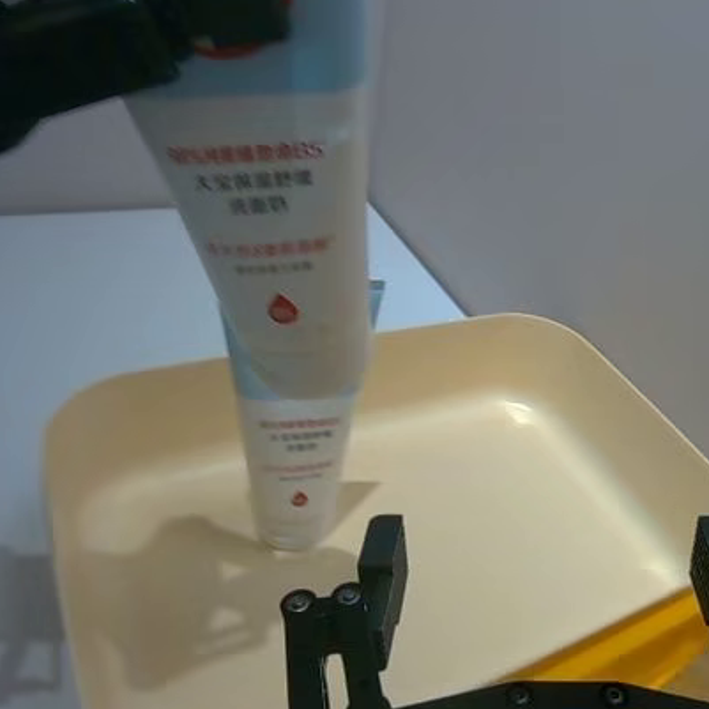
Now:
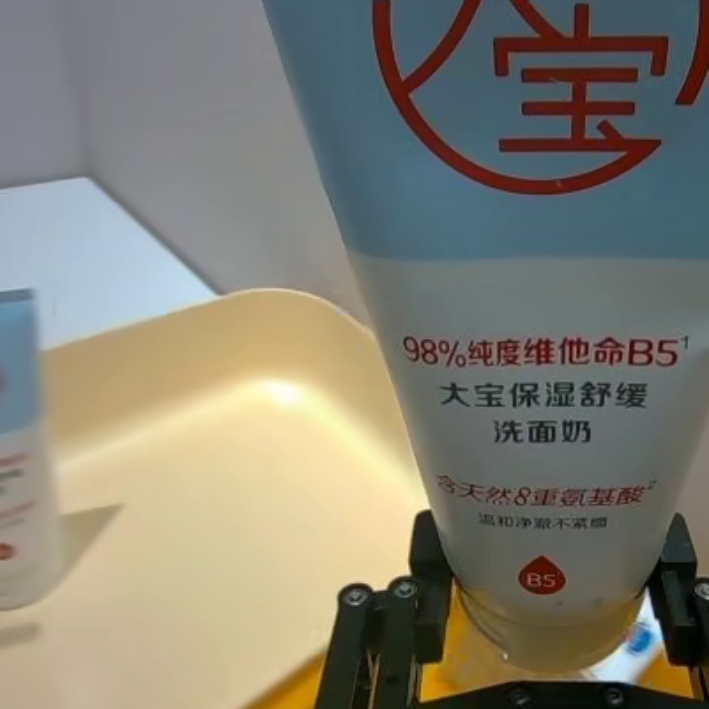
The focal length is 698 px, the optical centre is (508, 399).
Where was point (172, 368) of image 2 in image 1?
[434, 373]
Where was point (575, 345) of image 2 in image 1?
moved
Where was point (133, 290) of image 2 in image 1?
[397, 303]
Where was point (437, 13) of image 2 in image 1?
out of view
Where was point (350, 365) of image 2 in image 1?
[589, 396]
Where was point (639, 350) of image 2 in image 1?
moved
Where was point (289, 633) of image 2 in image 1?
[508, 629]
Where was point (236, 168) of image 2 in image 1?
[512, 207]
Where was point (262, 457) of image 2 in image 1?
[496, 465]
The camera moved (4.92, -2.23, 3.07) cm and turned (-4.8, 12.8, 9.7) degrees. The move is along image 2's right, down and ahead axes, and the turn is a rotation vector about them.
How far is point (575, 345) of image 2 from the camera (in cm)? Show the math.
Same point in image 1: it moved, so can't triangulate
Depth ≈ 9.6 cm
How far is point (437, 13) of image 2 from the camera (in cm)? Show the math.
Same point in image 1: out of view, so can't triangulate
Depth ≈ 6.6 cm
